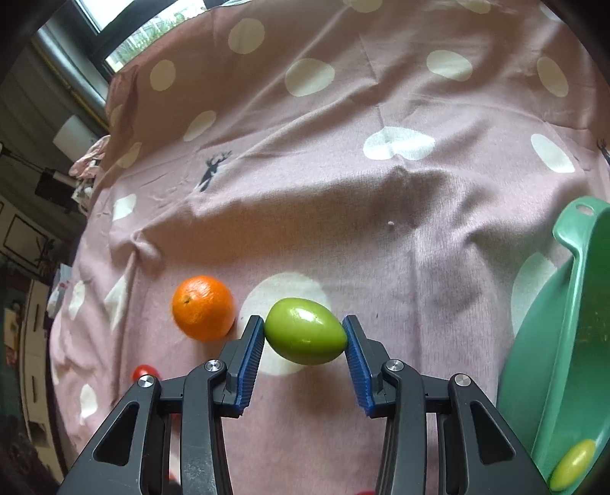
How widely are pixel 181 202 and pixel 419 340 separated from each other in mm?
212

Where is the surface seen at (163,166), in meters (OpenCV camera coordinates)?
(-0.222, -0.149, 0.301)

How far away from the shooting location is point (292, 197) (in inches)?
6.16

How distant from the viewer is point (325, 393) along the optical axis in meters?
0.126

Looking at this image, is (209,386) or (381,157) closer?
(209,386)

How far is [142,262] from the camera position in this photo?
19.6 centimetres

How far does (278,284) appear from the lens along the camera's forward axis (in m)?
0.166

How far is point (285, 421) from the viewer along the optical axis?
12.4cm

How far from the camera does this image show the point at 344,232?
15.4 cm

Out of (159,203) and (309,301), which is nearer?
(309,301)

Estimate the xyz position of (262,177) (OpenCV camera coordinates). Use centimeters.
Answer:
(-3.5, -7.0, 18.6)

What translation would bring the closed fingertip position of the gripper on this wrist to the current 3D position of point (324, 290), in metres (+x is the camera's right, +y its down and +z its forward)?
(0.012, -0.017, 0.024)

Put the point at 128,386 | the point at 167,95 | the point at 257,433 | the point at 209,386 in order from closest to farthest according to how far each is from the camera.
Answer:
the point at 209,386 → the point at 257,433 → the point at 128,386 → the point at 167,95

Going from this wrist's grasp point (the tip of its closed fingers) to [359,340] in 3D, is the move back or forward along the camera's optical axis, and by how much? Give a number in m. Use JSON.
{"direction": "back", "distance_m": 0.034}

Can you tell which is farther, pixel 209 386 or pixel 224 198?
pixel 224 198

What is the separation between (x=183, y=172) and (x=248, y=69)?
0.673ft

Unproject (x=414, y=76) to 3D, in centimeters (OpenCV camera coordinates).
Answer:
(13.9, -23.4, 20.3)

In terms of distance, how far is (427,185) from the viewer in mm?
129

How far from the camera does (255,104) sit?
25.8 centimetres

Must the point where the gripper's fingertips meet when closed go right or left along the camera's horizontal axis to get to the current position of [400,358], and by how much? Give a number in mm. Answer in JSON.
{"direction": "right", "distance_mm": 51}

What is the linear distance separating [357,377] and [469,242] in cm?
9.0

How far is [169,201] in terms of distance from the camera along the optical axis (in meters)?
0.252

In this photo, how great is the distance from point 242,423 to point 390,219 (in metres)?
0.171

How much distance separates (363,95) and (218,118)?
0.223m

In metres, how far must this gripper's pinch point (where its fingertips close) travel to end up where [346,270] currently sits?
0.046

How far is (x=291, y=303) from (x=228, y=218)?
0.310 ft

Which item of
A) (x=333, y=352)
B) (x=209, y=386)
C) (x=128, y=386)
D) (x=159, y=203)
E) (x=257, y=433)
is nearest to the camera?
(x=209, y=386)
